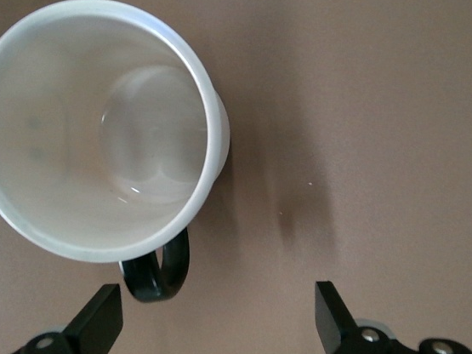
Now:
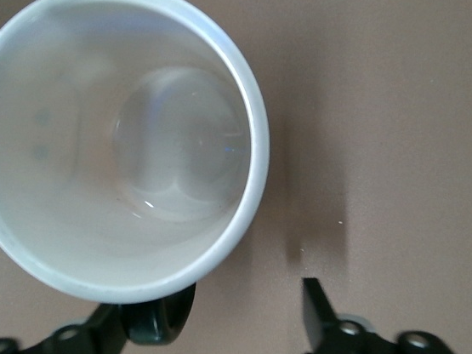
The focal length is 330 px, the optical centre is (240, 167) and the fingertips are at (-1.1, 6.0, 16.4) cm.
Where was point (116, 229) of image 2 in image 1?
[111, 211]
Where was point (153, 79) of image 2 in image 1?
[128, 80]
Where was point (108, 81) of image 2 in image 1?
[87, 87]
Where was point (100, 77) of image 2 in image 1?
[79, 84]
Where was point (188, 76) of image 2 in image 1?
[158, 73]
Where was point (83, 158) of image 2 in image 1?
[74, 156]
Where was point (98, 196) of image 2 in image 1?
[91, 187]
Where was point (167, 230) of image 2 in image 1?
[157, 209]
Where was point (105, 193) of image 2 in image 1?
[98, 184]
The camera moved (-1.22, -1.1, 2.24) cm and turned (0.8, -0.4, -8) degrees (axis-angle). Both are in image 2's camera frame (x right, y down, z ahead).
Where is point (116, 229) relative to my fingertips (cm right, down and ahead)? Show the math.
In image 1: (111, 211)
Lens distortion: small
Without the rotation = (111, 211) rotated by (-0.8, 0.4, 8) degrees = (108, 197)
Shift in y = 197 - 229 = -32 px
Pixels from centre = 197 - 167 = 30 px
Depth = (focal length × move down - pixels from centre × move ahead) / shift = (330 × (-1.1) - 30 × 2.24) / (-32) = (-363 - 67.2) / (-32) = -430.2 / (-32) = 13.4 cm
Right of the camera = (x - centre x) × depth / focal length = (116 - 240) × 13.4 / 330 = -5.0 cm
Down from the camera = (y - centre y) × depth / focal length = (229 - 167) × 13.4 / 330 = 2.5 cm
Offset = (right, down, depth) - fingertips = (-5.0, 2.5, 13.4) - (-1.1, 6.0, 16.4) = (-3.9, -3.5, -3.0) cm
Between the fingers? no
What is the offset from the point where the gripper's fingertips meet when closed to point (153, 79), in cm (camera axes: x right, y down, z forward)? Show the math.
In image 1: (128, 80)
Lens distortion: small
Without the rotation = (128, 80) rotated by (-0.8, 0.4, 8) degrees = (144, 71)
Shift in x = 144 - 153 = -9 px, too small to triangulate
Depth ≈ 17.9 cm
Right of the camera = (x - centre x) × depth / focal length = (153 - 240) × 17.9 / 330 = -4.7 cm
Down from the camera = (y - centre y) × depth / focal length = (79 - 167) × 17.9 / 330 = -4.8 cm
Offset = (right, down, depth) - fingertips = (-4.7, -4.8, 17.9) - (-1.1, 6.0, 16.4) = (-3.6, -10.8, 1.5) cm
Between the fingers? no
